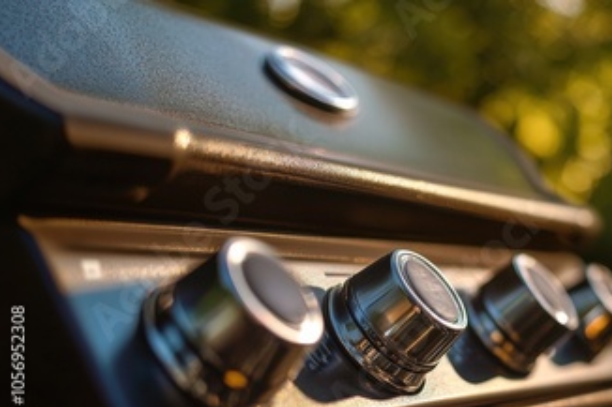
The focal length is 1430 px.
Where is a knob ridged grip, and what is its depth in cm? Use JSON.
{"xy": [233, 329], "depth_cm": 41.0}
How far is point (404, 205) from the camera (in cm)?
53.4
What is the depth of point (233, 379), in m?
0.41
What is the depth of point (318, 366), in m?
0.46
